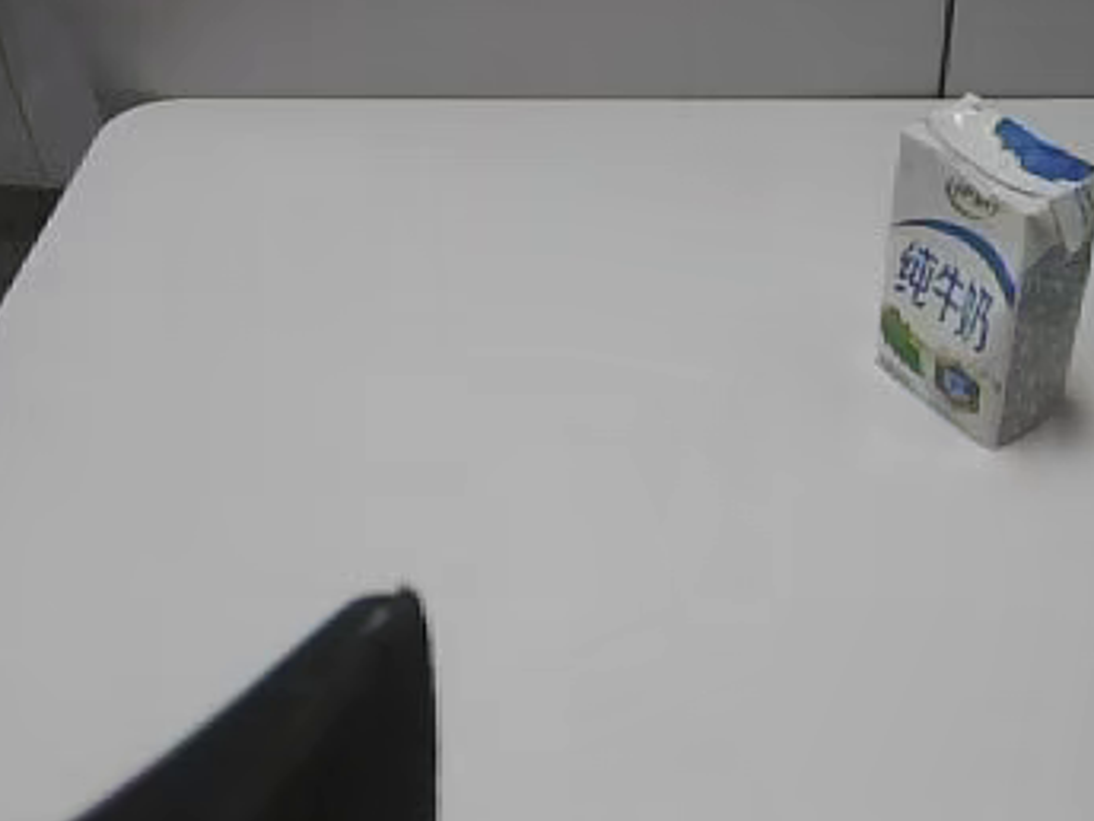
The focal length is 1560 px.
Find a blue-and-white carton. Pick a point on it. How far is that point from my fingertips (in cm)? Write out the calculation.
Where the fingertips would meet: pixel (811, 721), depth ≈ 12.0 cm
Blue-and-white carton: pixel (997, 208), depth ≈ 50.7 cm
Forward = object depth - fingertip depth = 50.7 - 12.0 = 38.7 cm
Right of the fingertips ≈ 6.7 cm
Down from the fingertips ≈ -6.2 cm
Straight-line distance = √(forward² + right² + down²) = √(38.7² + 6.7² + (-6.2)²) = 39.8 cm
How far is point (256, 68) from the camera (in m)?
0.718
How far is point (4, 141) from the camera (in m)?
1.674
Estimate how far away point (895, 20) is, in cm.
70.4
